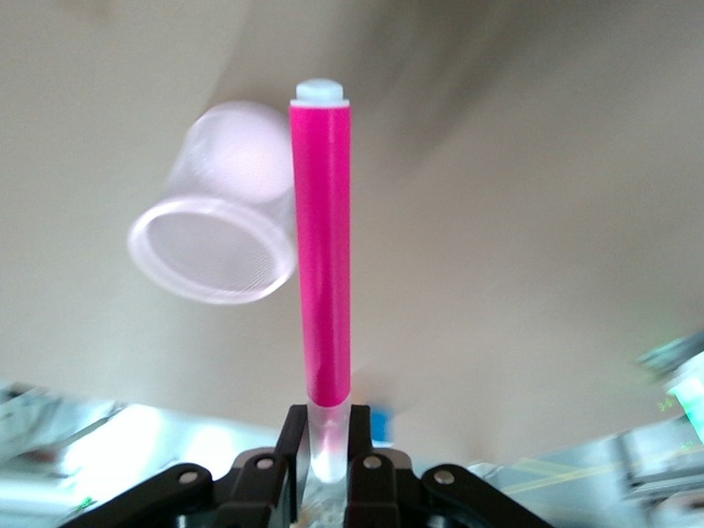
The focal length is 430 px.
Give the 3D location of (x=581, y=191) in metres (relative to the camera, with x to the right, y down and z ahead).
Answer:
(0.173, -0.059, 0.324)

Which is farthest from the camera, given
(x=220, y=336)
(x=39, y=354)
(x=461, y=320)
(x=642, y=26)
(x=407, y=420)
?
(x=407, y=420)

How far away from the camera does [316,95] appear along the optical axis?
0.342 ft

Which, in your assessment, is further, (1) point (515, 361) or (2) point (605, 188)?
(1) point (515, 361)

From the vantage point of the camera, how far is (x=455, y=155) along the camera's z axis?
0.302 m

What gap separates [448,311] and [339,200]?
37.0 cm

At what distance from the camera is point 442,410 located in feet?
2.307

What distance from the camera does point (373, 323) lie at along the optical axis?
0.488 meters

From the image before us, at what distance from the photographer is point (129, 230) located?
0.373 meters

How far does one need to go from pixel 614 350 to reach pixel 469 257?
27.3 centimetres

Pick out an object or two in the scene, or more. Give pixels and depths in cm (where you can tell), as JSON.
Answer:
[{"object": "pink marker", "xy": [321, 253], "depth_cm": 11.9}, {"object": "pink cup", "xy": [215, 220]}]

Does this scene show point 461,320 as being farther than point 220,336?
No

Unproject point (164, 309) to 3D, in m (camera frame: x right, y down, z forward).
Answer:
(-0.215, 0.046, 0.479)

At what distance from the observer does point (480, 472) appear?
1008 mm

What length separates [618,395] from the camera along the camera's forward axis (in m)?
0.628

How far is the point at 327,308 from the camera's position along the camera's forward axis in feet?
0.418

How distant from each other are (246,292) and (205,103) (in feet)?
0.410

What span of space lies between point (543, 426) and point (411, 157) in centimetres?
64.8
